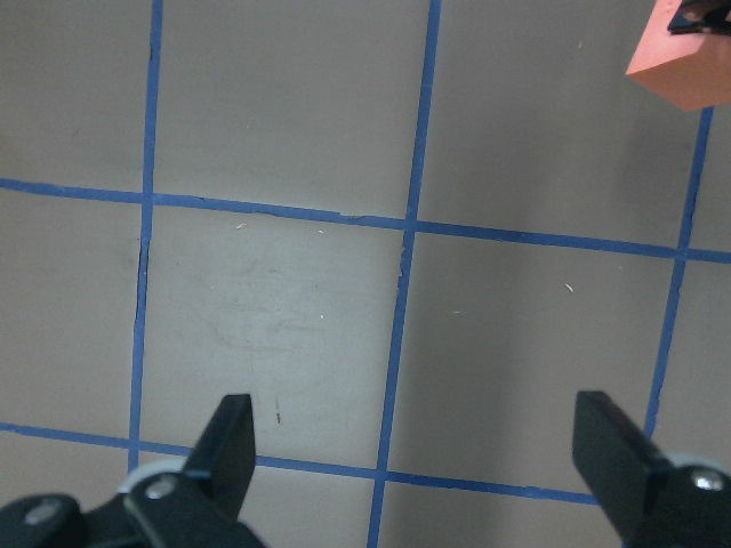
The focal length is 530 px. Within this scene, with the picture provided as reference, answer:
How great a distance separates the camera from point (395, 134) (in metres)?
0.469

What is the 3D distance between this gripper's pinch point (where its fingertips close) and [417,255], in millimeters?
327

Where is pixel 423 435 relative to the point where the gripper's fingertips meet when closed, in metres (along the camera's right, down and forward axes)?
(0.034, 0.114, 0.342)

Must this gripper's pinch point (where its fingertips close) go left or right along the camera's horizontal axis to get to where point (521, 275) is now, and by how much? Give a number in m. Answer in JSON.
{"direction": "right", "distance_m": 0.120}

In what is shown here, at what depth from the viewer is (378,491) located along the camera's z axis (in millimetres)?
510

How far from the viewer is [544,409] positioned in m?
0.494

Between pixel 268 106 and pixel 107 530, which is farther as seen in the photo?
pixel 268 106

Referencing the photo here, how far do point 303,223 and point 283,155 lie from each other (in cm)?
6.2

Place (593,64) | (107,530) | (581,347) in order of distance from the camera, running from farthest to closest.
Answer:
1. (581,347)
2. (593,64)
3. (107,530)

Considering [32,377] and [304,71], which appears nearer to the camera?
[304,71]

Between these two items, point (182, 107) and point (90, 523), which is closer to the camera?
point (90, 523)

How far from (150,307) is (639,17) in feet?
1.641

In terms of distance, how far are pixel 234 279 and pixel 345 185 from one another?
0.133 meters

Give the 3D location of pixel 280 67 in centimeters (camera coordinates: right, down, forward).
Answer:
(-8.2, -17.9, 46.6)

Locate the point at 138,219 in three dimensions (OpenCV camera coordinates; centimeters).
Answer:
(-21.5, -4.8, 48.7)

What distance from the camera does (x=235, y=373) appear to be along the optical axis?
0.501 metres

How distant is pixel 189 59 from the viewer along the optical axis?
1.535 feet

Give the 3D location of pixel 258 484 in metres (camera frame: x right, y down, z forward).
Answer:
(-0.112, 0.204, 0.514)

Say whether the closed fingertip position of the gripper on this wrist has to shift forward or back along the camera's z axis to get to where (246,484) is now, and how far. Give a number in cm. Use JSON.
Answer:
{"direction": "back", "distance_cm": 2.2}

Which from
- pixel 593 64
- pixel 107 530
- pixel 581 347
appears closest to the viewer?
pixel 107 530

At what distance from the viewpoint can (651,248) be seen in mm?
472

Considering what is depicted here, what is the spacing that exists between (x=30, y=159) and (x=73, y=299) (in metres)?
0.133

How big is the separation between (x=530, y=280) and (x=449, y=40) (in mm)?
220

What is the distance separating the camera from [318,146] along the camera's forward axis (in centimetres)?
47.3

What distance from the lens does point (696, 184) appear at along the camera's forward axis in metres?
0.464

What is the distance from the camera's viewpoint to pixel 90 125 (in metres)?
0.478

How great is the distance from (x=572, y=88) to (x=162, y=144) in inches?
14.28
